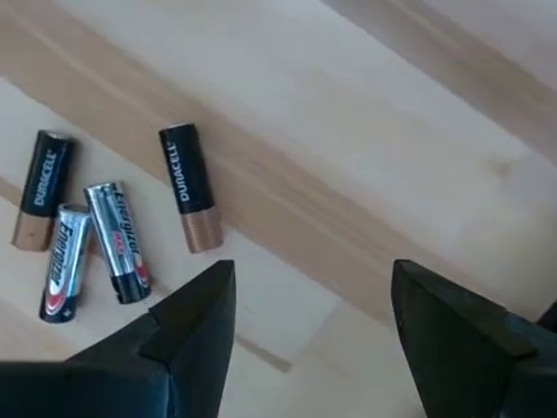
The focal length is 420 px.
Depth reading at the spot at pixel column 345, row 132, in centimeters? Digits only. 16.1
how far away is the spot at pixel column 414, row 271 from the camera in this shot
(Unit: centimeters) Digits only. 9.8
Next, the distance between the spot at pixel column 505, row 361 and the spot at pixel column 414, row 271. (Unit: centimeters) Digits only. 3.7
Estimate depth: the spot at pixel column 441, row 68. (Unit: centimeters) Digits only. 15.4
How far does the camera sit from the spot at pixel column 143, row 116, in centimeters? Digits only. 16.3
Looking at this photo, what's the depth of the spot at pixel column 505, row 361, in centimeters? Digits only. 6.2
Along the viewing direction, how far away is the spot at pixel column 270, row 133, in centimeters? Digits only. 16.2
